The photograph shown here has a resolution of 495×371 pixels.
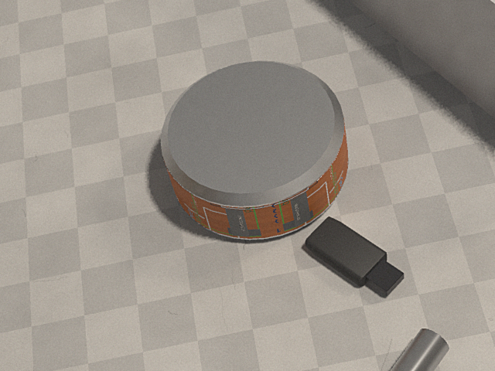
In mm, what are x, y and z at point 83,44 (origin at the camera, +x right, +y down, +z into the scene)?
(-88, -76, 604)

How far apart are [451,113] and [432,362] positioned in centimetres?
14.0

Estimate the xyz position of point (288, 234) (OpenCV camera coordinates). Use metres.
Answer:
(0.019, 0.023, 0.513)

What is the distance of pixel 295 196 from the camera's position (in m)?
0.49

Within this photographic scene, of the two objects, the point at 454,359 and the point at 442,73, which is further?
the point at 442,73

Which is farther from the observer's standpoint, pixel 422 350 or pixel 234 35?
pixel 234 35

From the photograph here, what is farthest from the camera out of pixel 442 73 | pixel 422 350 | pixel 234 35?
pixel 234 35

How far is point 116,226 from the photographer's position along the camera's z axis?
0.53m

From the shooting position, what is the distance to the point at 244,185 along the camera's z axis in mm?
490

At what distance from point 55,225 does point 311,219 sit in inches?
4.89

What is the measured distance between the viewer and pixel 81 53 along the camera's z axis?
600 millimetres

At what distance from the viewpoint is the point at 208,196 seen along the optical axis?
49.2 centimetres

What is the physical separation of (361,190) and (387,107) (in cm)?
5.1

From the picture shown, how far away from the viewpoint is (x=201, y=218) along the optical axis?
20.11 inches

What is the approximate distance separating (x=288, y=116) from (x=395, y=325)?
10.6 centimetres

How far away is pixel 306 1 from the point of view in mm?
599

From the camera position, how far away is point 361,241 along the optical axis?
1.628 ft
